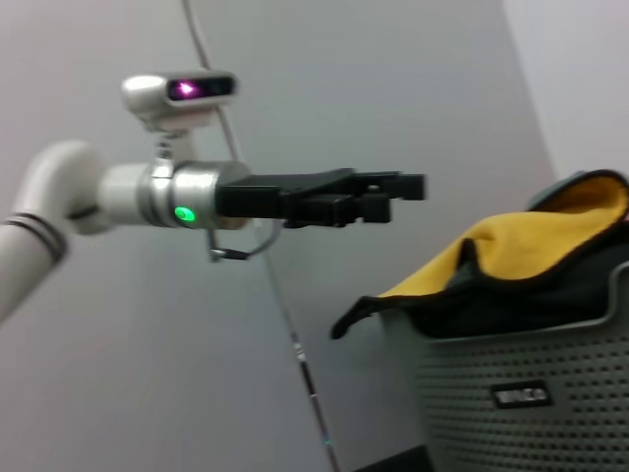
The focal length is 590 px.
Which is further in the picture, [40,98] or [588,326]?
[40,98]

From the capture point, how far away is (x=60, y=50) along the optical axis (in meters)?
0.654

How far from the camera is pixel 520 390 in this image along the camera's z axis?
497 mm

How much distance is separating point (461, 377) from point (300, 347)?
0.678ft

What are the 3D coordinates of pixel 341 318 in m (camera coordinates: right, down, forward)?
(0.021, 0.086, 0.631)

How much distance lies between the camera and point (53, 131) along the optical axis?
65.1cm

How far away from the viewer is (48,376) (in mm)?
628

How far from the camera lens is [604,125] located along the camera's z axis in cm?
66.5

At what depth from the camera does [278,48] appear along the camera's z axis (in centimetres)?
68.2

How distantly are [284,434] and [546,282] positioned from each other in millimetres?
351

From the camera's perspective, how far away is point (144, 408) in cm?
64.5

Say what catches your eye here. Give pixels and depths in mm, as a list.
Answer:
- storage box (511, 414): 509 mm
- towel (531, 247): 484 mm

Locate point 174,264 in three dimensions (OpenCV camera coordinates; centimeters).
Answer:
(-16.3, 2.9, 66.1)

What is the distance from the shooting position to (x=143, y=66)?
672 millimetres

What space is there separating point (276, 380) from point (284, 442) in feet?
0.224

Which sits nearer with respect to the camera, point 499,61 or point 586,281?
point 586,281

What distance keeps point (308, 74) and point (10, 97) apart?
322 mm

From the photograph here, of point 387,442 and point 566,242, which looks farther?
point 387,442
